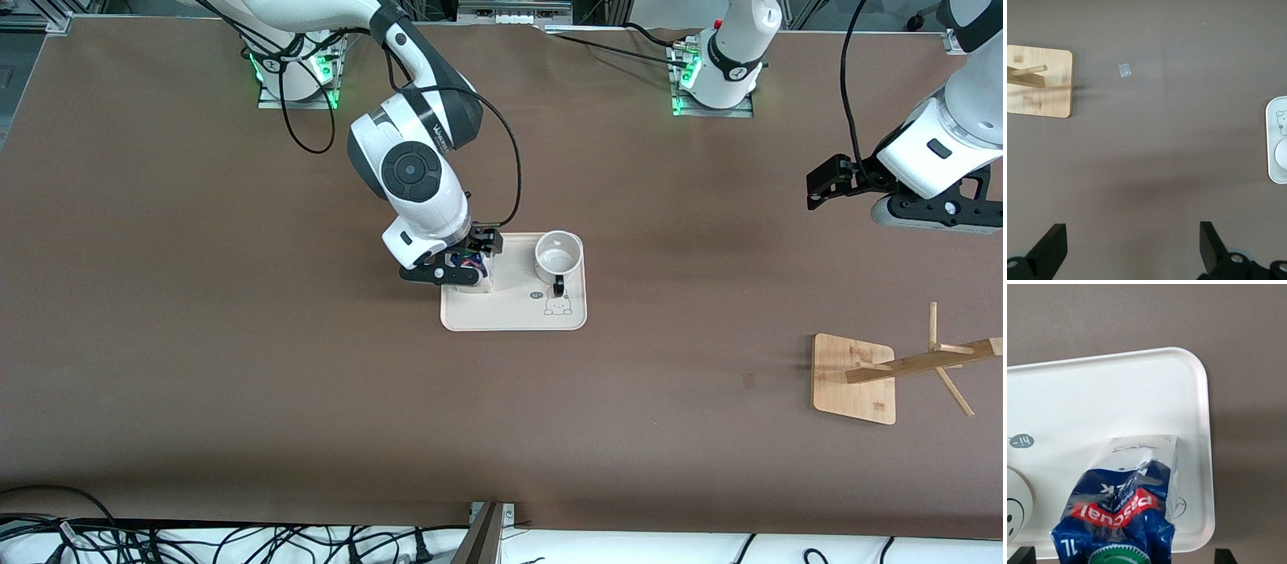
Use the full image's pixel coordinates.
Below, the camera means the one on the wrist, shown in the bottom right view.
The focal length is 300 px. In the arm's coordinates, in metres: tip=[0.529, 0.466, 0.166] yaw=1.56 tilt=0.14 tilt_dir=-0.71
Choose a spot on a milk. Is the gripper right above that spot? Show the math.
Milk: pixel (1120, 524)
Where the gripper would land: (1128, 556)
Offset right in the picture ≈ -0.003 m
Offset up in the picture ≈ 0.020 m
Picture right, in the arm's axes = (cos(yaw), sin(yaw)) = (cos(1.56), sin(1.56)) = (0.011, 1.000)
Picture up, in the arm's axes = (-sin(yaw), cos(yaw)) = (-1.000, 0.011)
Move = offset right × picture right + offset up × picture up = -0.003 × (0.011, 1.000) + 0.020 × (-1.000, 0.011) = (-0.020, -0.003) m
New position = tip + move = (0.529, 0.466) + (-0.020, -0.003) = (0.509, 0.463) m
Distance to move = √((-0.020)² + (-0.003)²) = 0.02022 m
Lined up (within 0.02 m)? 0.02022 ≥ 0.02, so no
